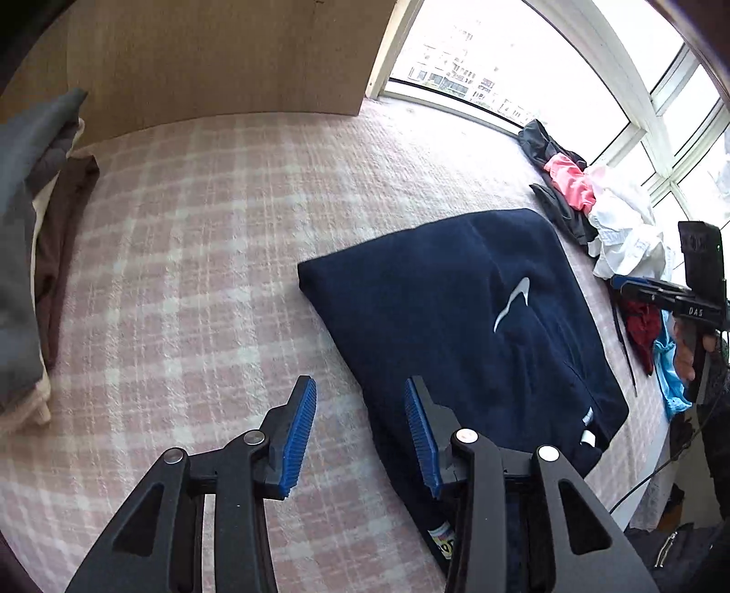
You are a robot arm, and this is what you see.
pixel column 363, row 91 z-depth	26 cm.
pixel column 403, row 519 distance from viewpoint	13 cm.
depth to pixel column 543, row 398	16 cm.
